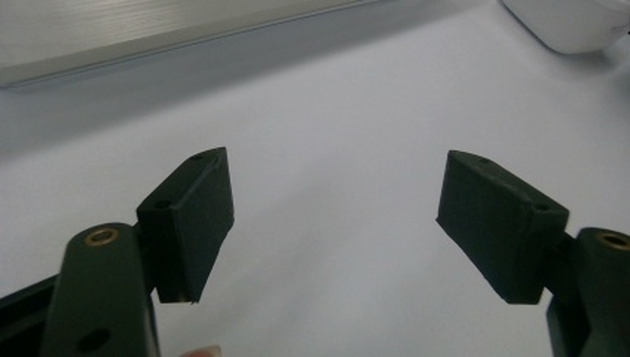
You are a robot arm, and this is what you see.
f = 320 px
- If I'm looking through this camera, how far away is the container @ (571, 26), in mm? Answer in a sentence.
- The camera sees the container @ (571, 26) at a depth of 324 millimeters.
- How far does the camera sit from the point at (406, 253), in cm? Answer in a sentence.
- The point at (406, 253) lies at roughly 18.1 centimeters from the camera.
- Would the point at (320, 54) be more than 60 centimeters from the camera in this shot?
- no
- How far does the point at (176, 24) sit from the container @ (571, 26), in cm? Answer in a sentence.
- The point at (176, 24) lies at a distance from the container @ (571, 26) of about 37.2 centimeters.
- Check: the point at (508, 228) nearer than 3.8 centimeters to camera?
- no
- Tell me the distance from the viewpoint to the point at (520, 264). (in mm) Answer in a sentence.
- The depth of the point at (520, 264) is 77 millimeters.
